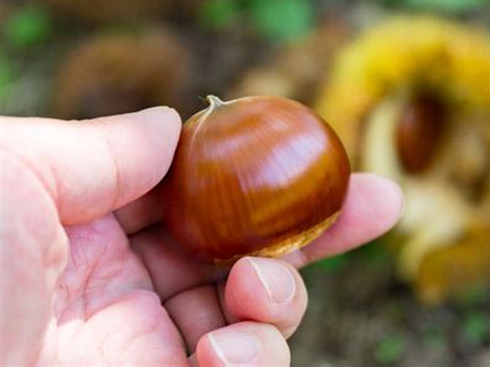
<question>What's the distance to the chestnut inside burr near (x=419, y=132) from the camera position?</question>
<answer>The chestnut inside burr near (x=419, y=132) is at a depth of 36.3 cm.</answer>
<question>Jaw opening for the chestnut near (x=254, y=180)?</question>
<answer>Width-wise, the chestnut near (x=254, y=180) comes in at 3.7 cm.</answer>
